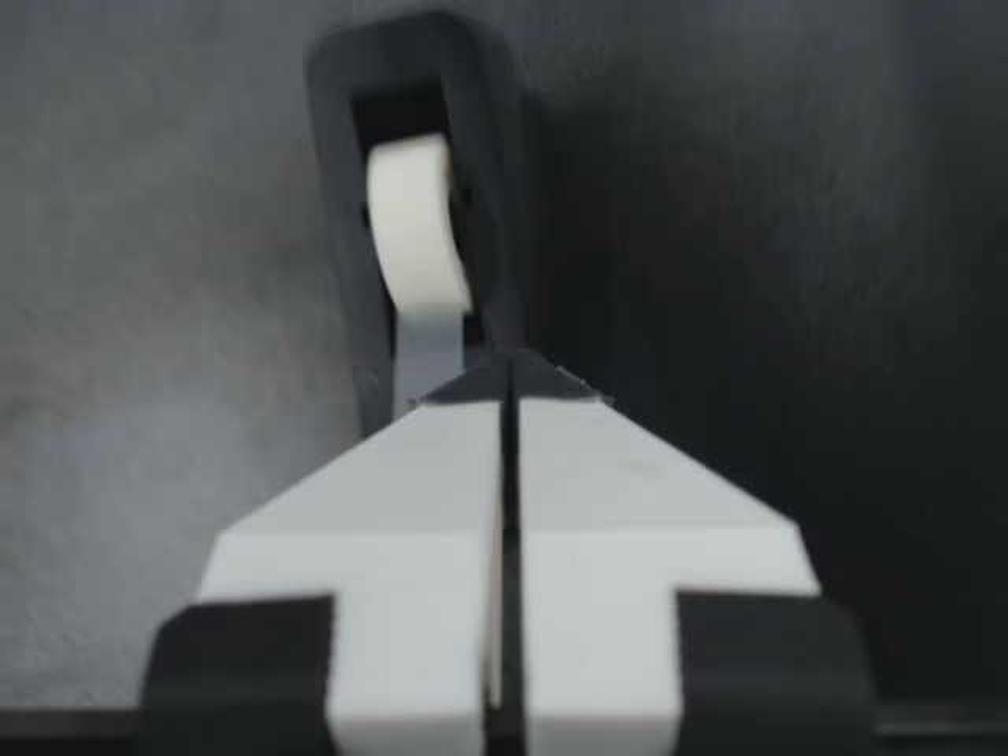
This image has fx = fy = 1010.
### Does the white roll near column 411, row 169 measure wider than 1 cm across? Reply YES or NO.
YES

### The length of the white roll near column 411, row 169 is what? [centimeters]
approximately 5.0 cm

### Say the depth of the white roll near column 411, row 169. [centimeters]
approximately 27.0 cm

